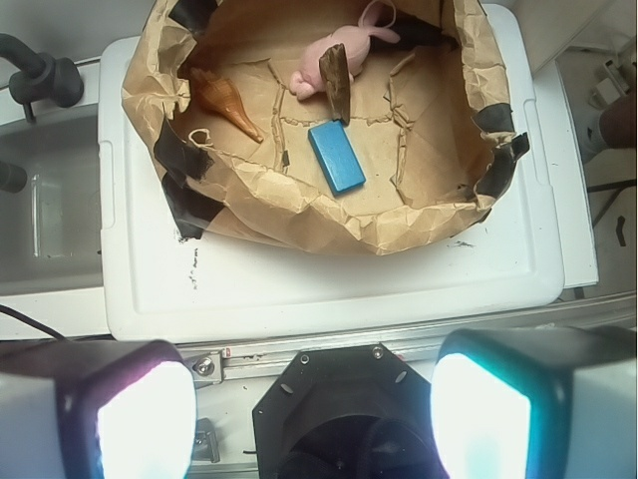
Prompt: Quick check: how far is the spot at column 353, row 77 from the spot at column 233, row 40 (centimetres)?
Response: It comes to 12.0cm.

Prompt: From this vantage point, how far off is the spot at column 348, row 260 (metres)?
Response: I'd estimate 0.301m.

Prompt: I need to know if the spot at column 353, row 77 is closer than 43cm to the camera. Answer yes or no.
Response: Yes.

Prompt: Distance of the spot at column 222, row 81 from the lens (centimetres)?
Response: 29.8cm or so.

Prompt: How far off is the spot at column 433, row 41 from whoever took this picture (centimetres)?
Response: 28.4cm or so.

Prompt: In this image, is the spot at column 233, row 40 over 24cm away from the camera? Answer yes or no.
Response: Yes.

